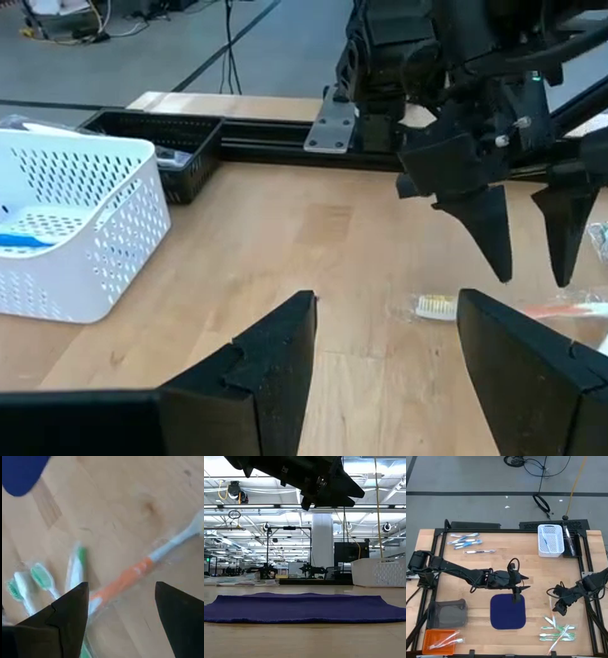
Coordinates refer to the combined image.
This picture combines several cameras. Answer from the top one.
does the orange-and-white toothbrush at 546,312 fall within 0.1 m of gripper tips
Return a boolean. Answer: false
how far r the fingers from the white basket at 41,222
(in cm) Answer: 42.5 cm
